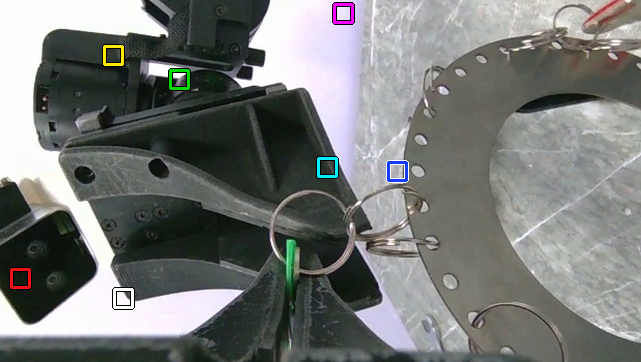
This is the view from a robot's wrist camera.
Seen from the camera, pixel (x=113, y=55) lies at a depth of 252 millimetres.
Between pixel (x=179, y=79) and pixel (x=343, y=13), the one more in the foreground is pixel (x=179, y=79).
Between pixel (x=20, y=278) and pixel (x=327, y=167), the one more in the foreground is pixel (x=327, y=167).
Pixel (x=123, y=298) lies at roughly 808 millimetres from the camera.
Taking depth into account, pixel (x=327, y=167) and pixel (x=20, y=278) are 144 millimetres apart.
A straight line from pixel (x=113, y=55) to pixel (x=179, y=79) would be 38 millimetres long.
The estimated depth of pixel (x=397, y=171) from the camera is 689 millimetres.
